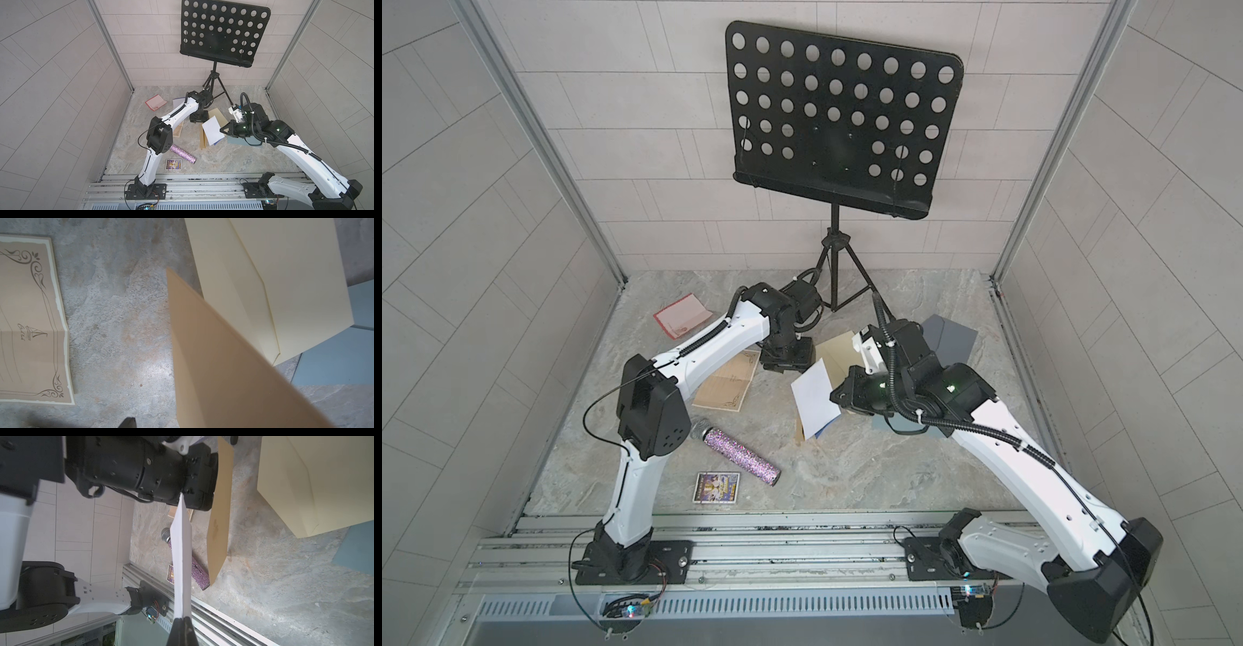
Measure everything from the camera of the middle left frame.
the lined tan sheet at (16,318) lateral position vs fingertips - 17.4 cm left
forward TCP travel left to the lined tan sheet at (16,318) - 9.5 cm
